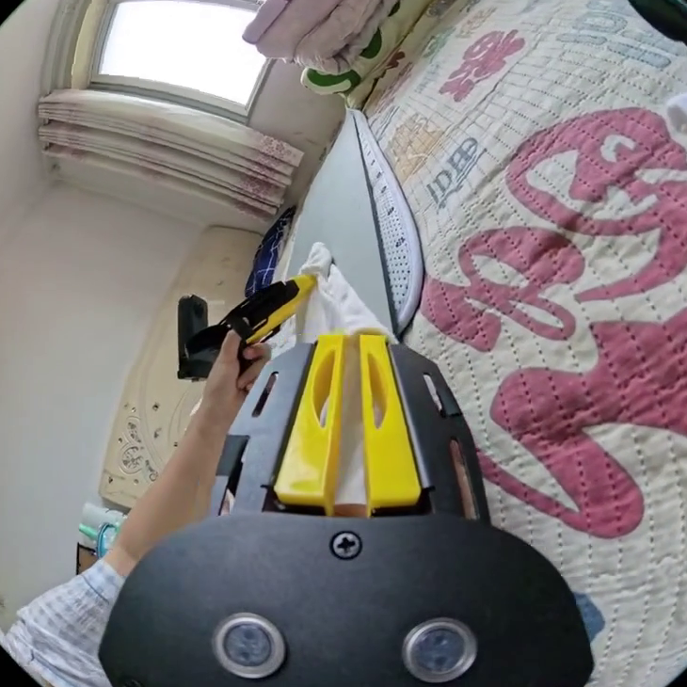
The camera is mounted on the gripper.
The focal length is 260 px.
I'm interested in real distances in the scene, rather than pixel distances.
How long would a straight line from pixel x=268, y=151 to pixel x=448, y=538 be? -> approx. 2416 millimeters
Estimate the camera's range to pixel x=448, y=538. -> approx. 45 millimeters
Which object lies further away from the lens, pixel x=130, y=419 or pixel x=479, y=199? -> pixel x=130, y=419
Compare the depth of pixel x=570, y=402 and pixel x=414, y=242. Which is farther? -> pixel x=414, y=242
